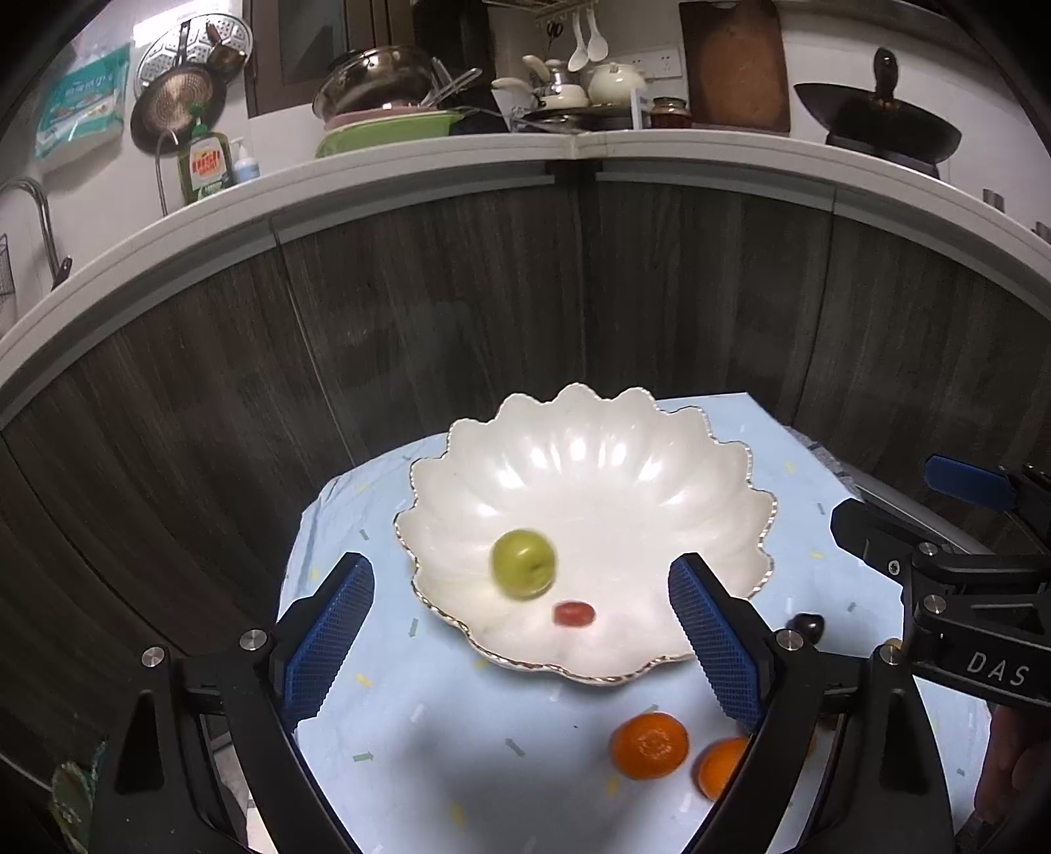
the green round fruit located at 524,563 real width: 4.7 cm.
the white scalloped bowl located at 585,460 ↔ the pale blue cloth located at 421,723 distance: 27.7 cm.
dist the small red fruit located at 573,613 to the green round fruit located at 524,563: 5.1 cm.
